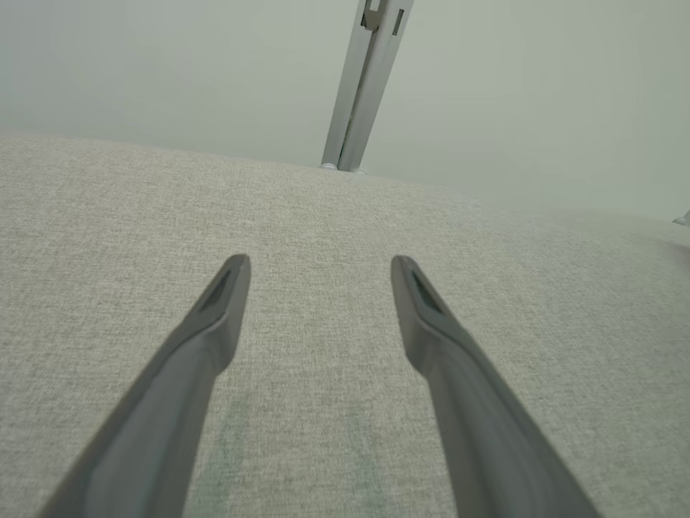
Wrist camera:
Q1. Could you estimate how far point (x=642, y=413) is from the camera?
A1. 19.3 cm.

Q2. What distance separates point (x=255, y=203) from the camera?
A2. 24.9 cm.

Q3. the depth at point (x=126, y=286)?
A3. 16.2 cm.

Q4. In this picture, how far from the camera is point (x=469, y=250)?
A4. 27.0 cm.

